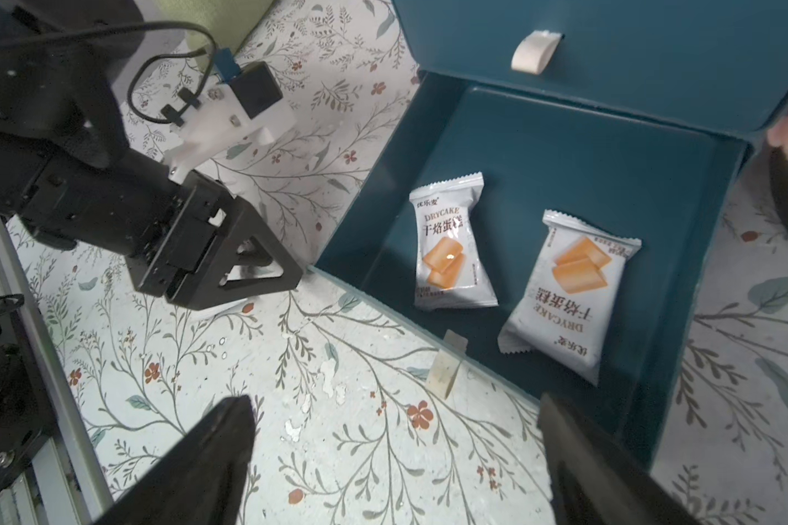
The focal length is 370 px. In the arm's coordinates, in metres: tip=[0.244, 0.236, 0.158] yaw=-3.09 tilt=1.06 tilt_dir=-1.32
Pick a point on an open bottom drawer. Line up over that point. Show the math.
Open bottom drawer: at (587, 154)
Where the gripper would land: (484, 444)
Gap right in the image ~ 0.096 m
Gap up in the image ~ 0.167 m
Image right, in the arm's axes = (cos(yaw), sin(yaw)) = (cos(-3.09), sin(-3.09)) = (-0.999, -0.052)
Image up, in the arm's axes = (-sin(yaw), cos(yaw)) = (0.052, -0.999)
Move = gap right * image right + gap up * image up = 0.096 * (-0.999, -0.052) + 0.167 * (0.052, -0.999) = (-0.087, -0.172) m
Target = tip + move = (0.244, 0.236) + (-0.087, -0.172) = (0.157, 0.064) m
Distance to move = sqrt((-0.087)**2 + (-0.172)**2) = 0.193 m
Already lined up (within 0.02 m)? 0.193 >= 0.02, so no
